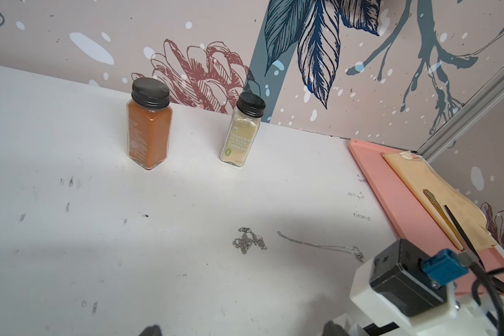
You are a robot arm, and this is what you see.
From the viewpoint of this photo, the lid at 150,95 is 0.274m away.
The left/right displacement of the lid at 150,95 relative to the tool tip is 0.105m left.
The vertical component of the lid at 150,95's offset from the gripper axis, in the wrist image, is 0.068m up.
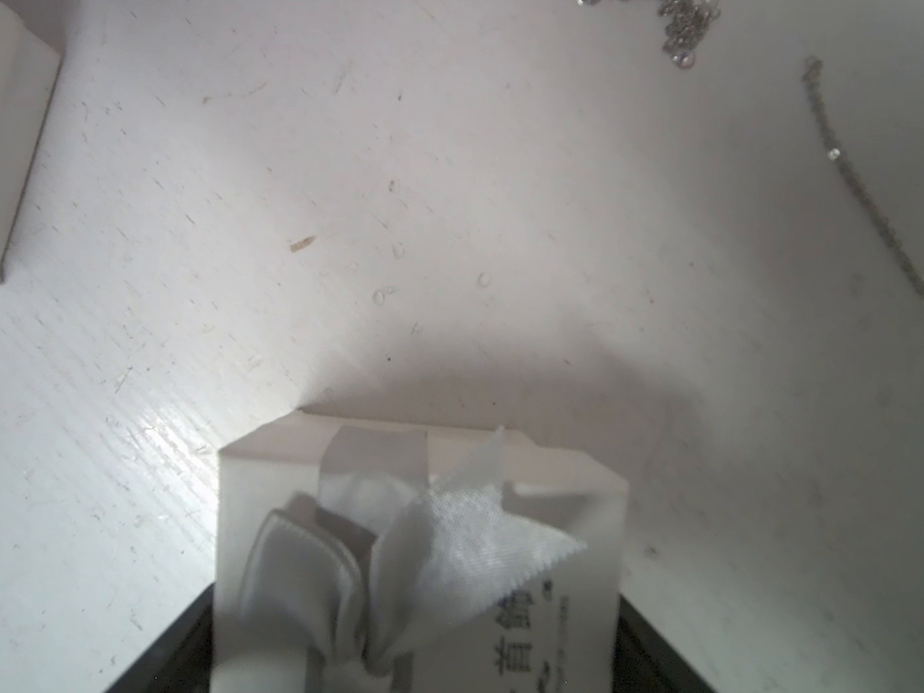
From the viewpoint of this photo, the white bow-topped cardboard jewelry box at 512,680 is 0.082m away.
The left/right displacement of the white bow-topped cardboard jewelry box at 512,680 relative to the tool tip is 0.018m right.
